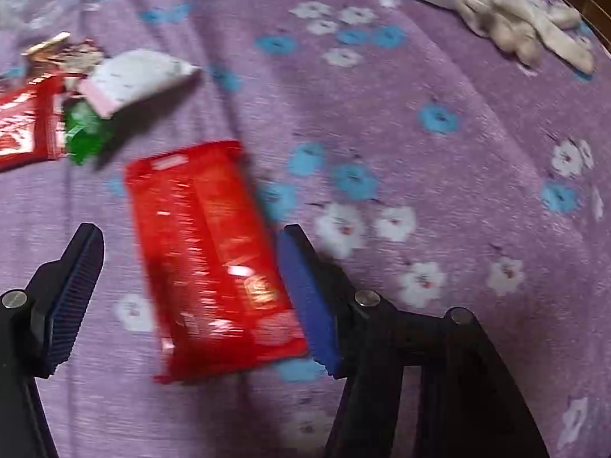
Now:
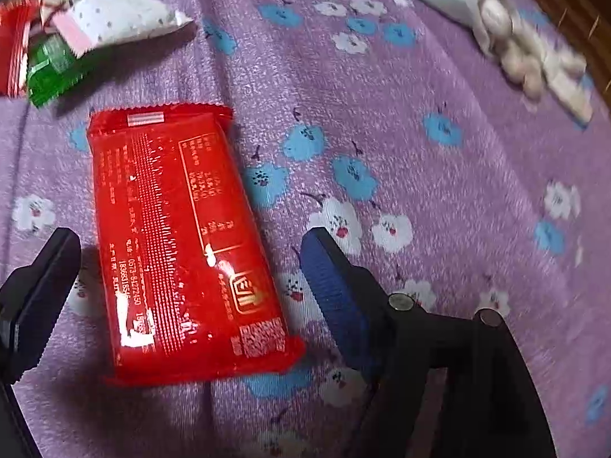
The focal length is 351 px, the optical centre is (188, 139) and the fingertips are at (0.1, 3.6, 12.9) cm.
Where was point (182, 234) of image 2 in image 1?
[206, 252]
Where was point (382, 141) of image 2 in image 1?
[379, 142]
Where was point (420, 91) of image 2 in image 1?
[413, 86]
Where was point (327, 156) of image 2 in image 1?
[328, 167]
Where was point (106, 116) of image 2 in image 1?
[137, 164]
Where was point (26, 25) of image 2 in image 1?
[56, 95]
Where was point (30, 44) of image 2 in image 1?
[62, 112]
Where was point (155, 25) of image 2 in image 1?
[167, 78]
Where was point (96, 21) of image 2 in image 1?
[116, 85]
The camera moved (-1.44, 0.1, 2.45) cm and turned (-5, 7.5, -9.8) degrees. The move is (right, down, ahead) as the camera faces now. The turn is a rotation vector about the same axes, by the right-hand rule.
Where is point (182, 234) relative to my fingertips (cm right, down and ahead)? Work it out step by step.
Same point in image 1: (206, 252)
Lens distortion: small
With the camera's turn undone = (206, 252) rotated by (5, -7.5, 9.8) degrees = (144, 217)
Shift in x = 144 - 182 = -38 px
Pixels from centre = 144 - 188 = -44 px
Depth = (focal length * move right - pixels from centre * move ahead) / shift = (351 * (-1.44) - (-44) * 2.45) / (-38) = (-505.44 - (-107.8)) / (-38) = -397.64 / (-38) = 10.5 cm
Right of the camera = (x - centre x) * depth / focal length = (182 - 188) * 10.5 / 351 = -0.2 cm
Down from the camera = (y - centre y) * depth / focal length = (234 - 139) * 10.5 / 351 = 2.8 cm
Offset = (right, down, depth) - fingertips = (-0.2, 2.8, 10.5) - (0.1, 3.6, 12.9) = (-0.3, -0.8, -2.4) cm
Between the fingers? maybe
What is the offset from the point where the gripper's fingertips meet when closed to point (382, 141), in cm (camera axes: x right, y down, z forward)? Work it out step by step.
Same point in image 1: (379, 142)
Lens distortion: large, but it mostly cancels out here
With the camera's turn undone = (379, 142) rotated by (5, -7.5, 9.8) degrees = (323, 139)
Shift in x = 323 - 382 = -59 px
Pixels from centre = 323 - 188 = 135 px
Depth = (focal length * move right - pixels from centre * move ahead) / shift = (351 * (-1.44) - 135 * 2.45) / (-59) = (-505.44 - 330.75) / (-59) = -836.19 / (-59) = 14.2 cm
Right of the camera: about 8.8 cm
Down from the camera: about 0.0 cm
Offset = (right, down, depth) - fingertips = (8.8, 0.0, 14.2) - (0.1, 3.6, 12.9) = (8.7, -3.6, 1.3) cm
Between the fingers? no
